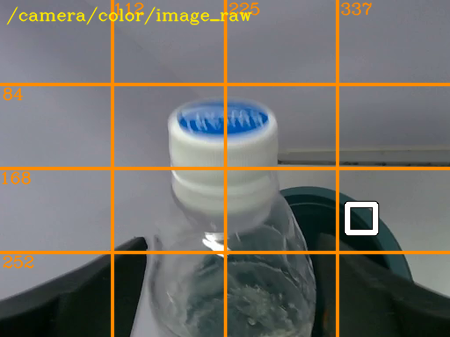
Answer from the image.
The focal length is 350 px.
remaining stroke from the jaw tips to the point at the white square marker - 9 centimetres.
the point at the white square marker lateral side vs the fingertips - Right.
